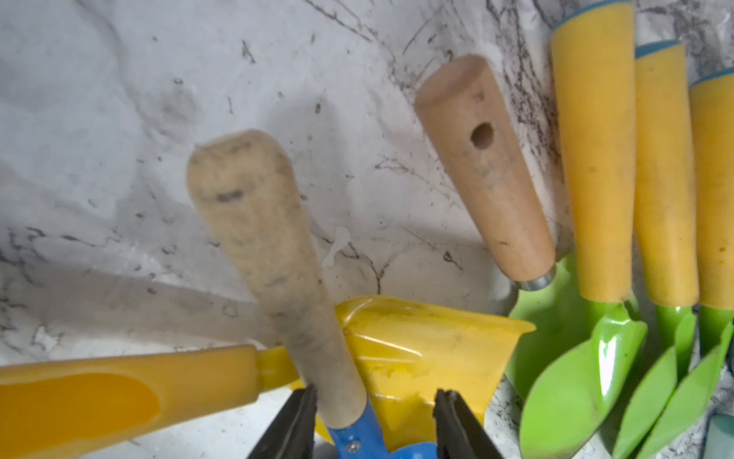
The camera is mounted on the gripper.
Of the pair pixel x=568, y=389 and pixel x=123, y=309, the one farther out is pixel x=568, y=389.
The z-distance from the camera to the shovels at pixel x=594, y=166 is 4.4 inches.
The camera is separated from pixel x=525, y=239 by 4.3 inches.
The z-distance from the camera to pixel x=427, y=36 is 4.4 inches.
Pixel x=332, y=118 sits 4.3 inches from the camera.
